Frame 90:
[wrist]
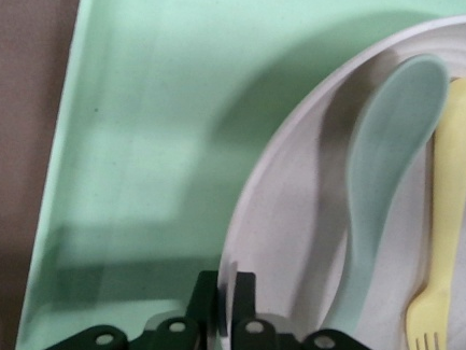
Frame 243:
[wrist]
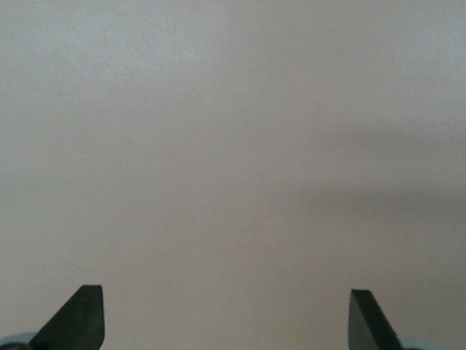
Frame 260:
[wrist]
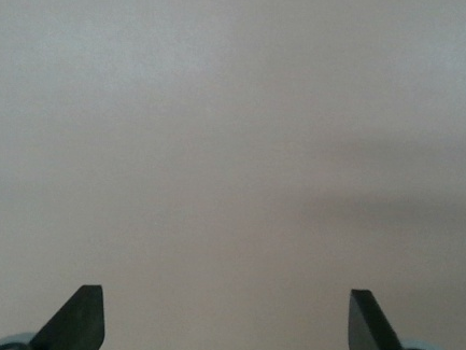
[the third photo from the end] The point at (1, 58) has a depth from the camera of 13 cm.
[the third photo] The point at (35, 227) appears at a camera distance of 67 cm.
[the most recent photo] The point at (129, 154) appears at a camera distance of 63 cm.
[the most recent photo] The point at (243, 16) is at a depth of 58 cm.
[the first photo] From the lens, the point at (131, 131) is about 14 cm away.
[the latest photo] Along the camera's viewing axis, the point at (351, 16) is 57 cm out.
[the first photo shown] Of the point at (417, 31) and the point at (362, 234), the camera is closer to the point at (417, 31).
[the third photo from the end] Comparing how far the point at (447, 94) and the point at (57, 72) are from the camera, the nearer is the point at (57, 72).
